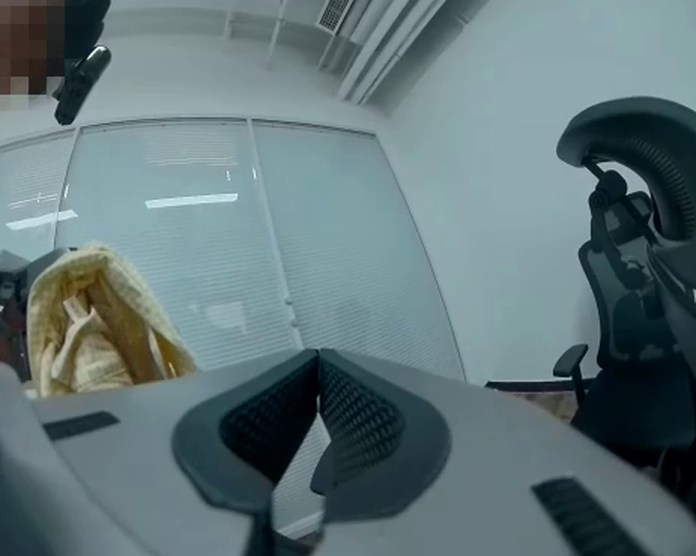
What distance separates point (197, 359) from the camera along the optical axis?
2.713ft

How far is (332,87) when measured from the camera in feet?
5.40

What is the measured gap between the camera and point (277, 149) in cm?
123.6

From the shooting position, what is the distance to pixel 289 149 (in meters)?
1.28

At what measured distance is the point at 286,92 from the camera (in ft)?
4.53

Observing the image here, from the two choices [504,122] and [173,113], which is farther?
[504,122]

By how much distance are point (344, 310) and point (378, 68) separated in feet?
6.21

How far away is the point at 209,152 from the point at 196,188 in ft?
0.87

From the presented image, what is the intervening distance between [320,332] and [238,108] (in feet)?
4.99

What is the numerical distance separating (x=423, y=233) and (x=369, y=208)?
1.606 feet

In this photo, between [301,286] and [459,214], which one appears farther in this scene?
[459,214]

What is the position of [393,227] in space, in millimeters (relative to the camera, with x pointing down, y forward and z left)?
(-343, 1531, -315)

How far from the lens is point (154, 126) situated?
2.858ft

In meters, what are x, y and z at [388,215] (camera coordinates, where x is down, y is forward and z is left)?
(-0.432, 1.540, -0.289)

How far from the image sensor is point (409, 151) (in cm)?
173.8

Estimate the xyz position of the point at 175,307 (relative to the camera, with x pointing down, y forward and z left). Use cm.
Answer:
(14.8, 82.3, 73.5)

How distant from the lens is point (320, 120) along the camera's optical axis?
1439 millimetres

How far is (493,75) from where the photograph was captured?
1.02m

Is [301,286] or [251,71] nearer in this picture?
[301,286]

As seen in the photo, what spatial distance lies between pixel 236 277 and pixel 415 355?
1111mm

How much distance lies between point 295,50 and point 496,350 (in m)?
3.18
